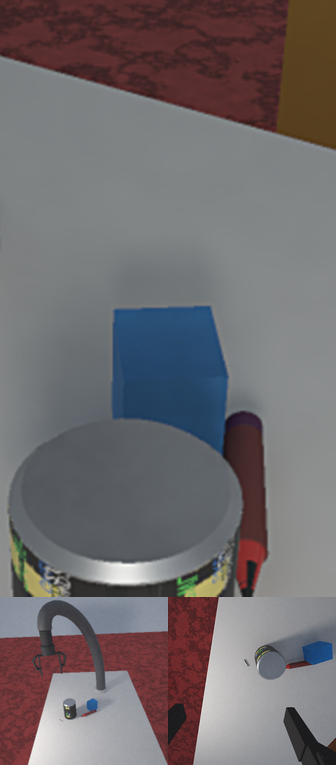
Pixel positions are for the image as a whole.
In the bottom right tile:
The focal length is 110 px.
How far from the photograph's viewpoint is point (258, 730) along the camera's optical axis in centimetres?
53.6

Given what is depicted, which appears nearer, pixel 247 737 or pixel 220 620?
pixel 220 620

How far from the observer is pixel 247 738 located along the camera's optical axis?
0.560m

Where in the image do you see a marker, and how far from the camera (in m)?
[298, 665], 0.383 m

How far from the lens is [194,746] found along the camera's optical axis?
2003 mm

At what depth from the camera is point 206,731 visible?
1.745 feet

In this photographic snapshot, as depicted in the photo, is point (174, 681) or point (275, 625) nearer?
point (275, 625)

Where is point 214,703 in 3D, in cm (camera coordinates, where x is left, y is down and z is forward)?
(15.8, 9.3, 46.1)

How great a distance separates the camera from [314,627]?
1.153 feet

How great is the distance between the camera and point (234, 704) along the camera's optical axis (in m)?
0.466

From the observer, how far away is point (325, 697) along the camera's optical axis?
466 millimetres

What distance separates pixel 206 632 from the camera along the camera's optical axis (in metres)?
1.196

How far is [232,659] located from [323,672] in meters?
0.322

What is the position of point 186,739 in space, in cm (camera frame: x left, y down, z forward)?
(114.4, 102.4, 192.4)

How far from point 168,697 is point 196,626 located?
3.536ft

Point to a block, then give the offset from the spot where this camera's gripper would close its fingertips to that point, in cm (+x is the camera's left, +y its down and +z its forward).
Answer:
(318, 652), offset (-19.8, -10.9, 22.0)

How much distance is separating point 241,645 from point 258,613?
0.338ft

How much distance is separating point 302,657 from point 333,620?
128 millimetres

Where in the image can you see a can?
[269,662]

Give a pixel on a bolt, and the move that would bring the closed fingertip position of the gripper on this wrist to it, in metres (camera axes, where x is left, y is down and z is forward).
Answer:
[246,663], offset (0.003, -0.091, 0.282)
